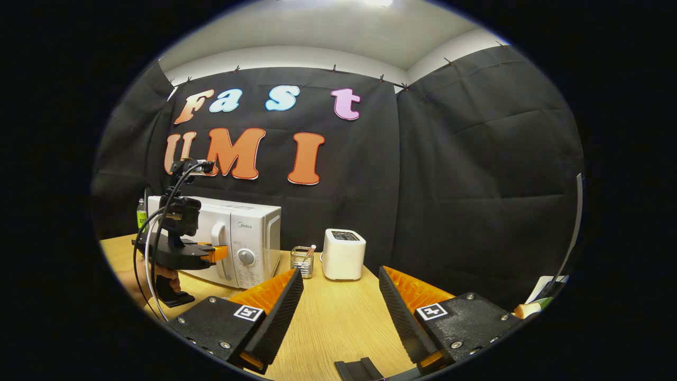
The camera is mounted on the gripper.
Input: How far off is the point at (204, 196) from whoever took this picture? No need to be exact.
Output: ~26 inches
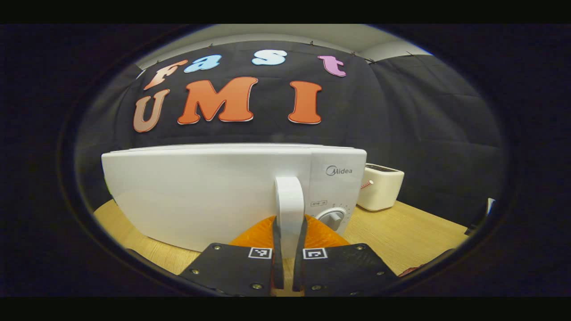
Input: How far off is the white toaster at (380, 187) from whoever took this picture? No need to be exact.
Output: ~12 inches
